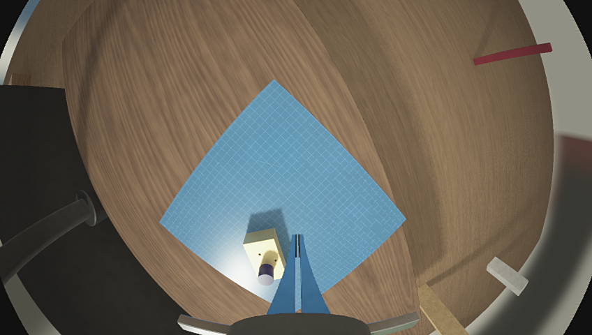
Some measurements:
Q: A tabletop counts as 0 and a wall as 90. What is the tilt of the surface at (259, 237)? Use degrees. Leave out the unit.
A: 89
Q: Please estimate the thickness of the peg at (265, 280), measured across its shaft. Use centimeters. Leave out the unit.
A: 2.5
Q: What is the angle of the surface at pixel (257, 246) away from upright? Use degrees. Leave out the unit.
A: 90
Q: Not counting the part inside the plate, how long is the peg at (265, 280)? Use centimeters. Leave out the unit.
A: 2.6
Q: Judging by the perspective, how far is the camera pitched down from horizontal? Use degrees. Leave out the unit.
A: 78
